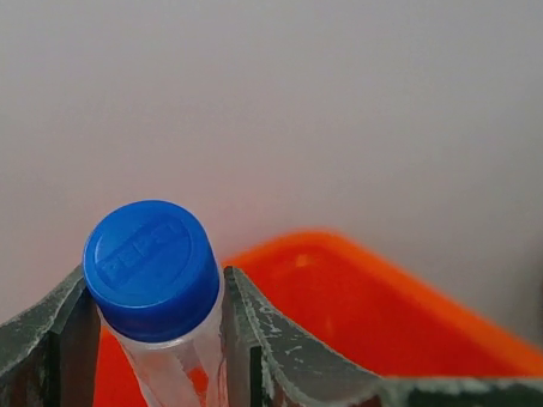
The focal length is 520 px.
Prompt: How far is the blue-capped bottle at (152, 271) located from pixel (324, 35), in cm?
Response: 37.7 cm

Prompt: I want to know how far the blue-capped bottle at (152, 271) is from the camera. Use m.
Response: 0.115 m

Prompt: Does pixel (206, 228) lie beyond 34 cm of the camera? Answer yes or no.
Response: Yes

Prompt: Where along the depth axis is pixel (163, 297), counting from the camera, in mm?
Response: 110 mm

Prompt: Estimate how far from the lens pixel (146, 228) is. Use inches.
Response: 4.8 in

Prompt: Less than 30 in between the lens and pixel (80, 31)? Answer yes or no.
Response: Yes

